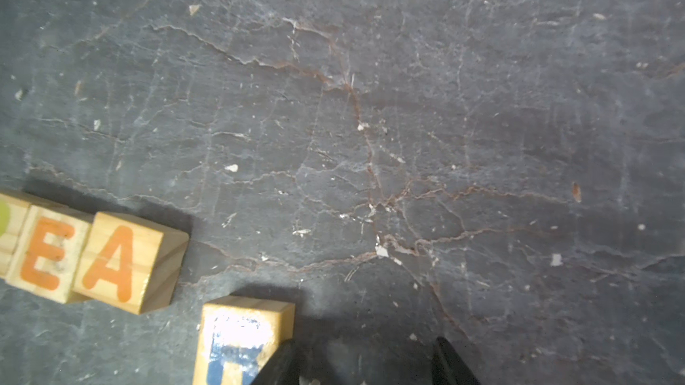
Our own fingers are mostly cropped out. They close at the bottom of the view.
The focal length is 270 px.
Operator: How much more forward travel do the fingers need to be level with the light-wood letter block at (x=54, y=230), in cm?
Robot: 2.6
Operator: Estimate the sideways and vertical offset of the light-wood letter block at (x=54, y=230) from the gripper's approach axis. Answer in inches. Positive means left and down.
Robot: 4.8, -1.4
